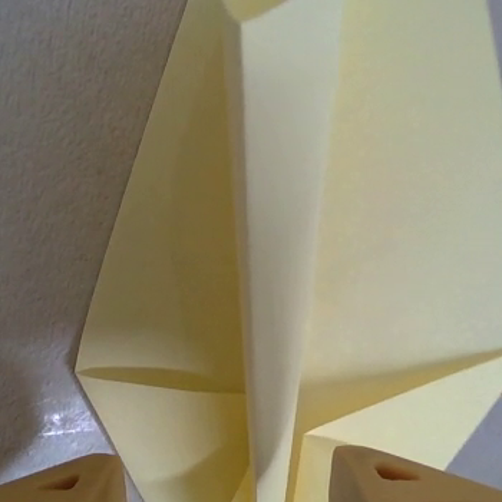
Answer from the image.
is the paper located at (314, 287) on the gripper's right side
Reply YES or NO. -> YES.
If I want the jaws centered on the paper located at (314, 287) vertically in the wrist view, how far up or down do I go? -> Up 21 millimetres.
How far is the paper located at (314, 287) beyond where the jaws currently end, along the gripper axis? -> 27 millimetres.
